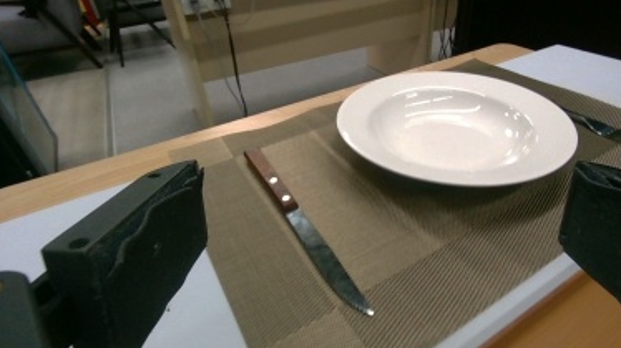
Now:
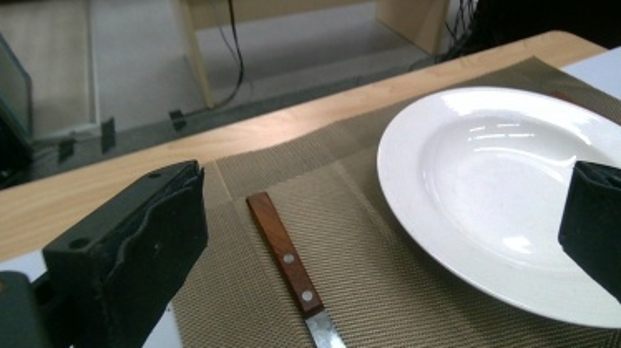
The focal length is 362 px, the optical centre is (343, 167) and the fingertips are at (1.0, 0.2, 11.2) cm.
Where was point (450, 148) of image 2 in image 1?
[396, 113]
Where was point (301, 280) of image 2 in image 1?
[282, 191]
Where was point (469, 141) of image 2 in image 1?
[410, 107]
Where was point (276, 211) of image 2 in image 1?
[266, 159]
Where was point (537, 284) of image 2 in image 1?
[461, 174]
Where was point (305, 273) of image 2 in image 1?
[285, 187]
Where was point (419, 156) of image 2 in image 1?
[369, 115]
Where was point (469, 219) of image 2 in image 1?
[409, 152]
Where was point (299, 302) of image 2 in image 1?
[281, 204]
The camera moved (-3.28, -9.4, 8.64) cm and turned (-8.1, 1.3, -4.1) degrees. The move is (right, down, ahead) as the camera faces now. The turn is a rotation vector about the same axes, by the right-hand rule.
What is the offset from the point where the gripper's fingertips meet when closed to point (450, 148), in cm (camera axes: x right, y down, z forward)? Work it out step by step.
Match in image 1: (396, 113)
Lens distortion: small
Without the rotation = (396, 113) rotated by (8.1, -1.3, 4.1) degrees = (395, 63)
Shift in y = 63 - 148 = -85 px
Pixels from centre = 63 - 167 = -104 px
Depth = (focal length * move down - pixels from centre * move ahead) / shift = (362 * (-9.4) - (-104) * 8.64) / (-85) = (-3402.8 - (-898.56)) / (-85) = -2504.24 / (-85) = 29.5 cm
Right of the camera = (x - centre x) * depth / focal length = (450 - 343) * 29.5 / 362 = 8.7 cm
Down from the camera = (y - centre y) * depth / focal length = (148 - 167) * 29.5 / 362 = -1.5 cm
Offset = (right, down, depth) - fingertips = (8.7, -1.5, 29.5) - (1.0, 0.2, 11.2) = (7.7, -1.7, 18.3) cm
Between the fingers? no
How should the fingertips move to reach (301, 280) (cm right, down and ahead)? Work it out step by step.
Match in image 1: (282, 191)
Lens distortion: small
Without the rotation = (282, 191) rotated by (8.1, -1.3, 4.1) degrees = (274, 135)
Shift in y = 135 - 280 = -145 px
Pixels from centre = 135 - 167 = -32 px
Depth = (focal length * move down - pixels from centre * move ahead) / shift = (362 * (-9.4) - (-32) * 8.64) / (-145) = (-3402.8 - (-276.48)) / (-145) = -3126.32 / (-145) = 21.6 cm
Right of the camera = (x - centre x) * depth / focal length = (301 - 343) * 21.6 / 362 = -2.5 cm
Down from the camera = (y - centre y) * depth / focal length = (280 - 167) * 21.6 / 362 = 6.7 cm
Offset = (right, down, depth) - fingertips = (-2.5, 6.7, 21.6) - (1.0, 0.2, 11.2) = (-3.5, 6.5, 10.4) cm
Between the fingers? no
